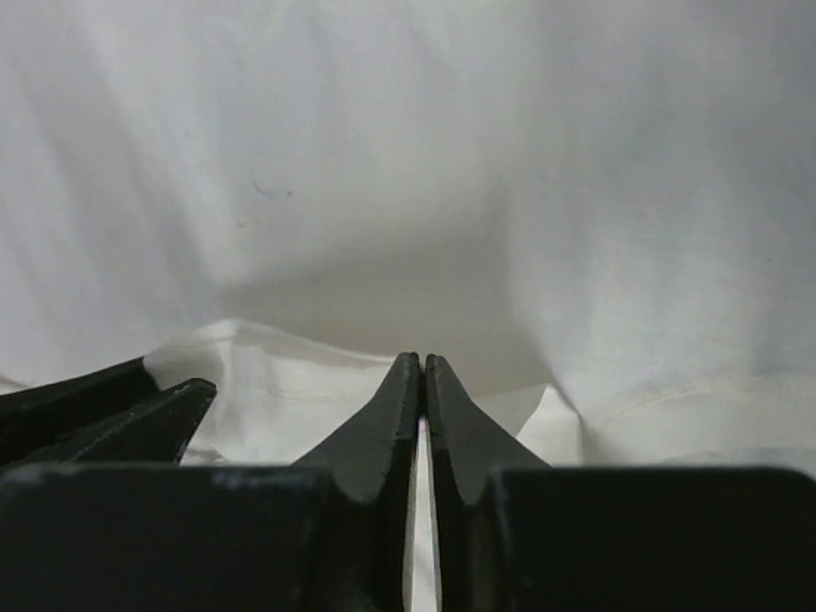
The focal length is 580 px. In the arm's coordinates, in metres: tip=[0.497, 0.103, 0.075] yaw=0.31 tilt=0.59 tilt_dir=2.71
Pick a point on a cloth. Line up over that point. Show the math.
Cloth: pixel (580, 165)
Spot straight below the gripper: (502, 271)
Gap right in the picture ~ 0.022 m
Gap up in the picture ~ 0.040 m
Picture right, in the arm's axes = (cos(yaw), sin(yaw)) = (cos(0.31), sin(0.31)) = (0.952, 0.305)
Picture up, in the arm's axes = (-sin(yaw), cos(yaw)) = (-0.305, 0.952)
Move = gap right * picture right + gap up * picture up = 0.022 * (0.952, 0.305) + 0.040 * (-0.305, 0.952) = (0.009, 0.045) m
Target = tip + move = (0.497, 0.103) + (0.009, 0.045) = (0.506, 0.148) m
Distance to move = sqrt(0.009**2 + 0.045**2) = 0.046 m
Already lined up (within 0.02 m)? 0.046 >= 0.02, so no
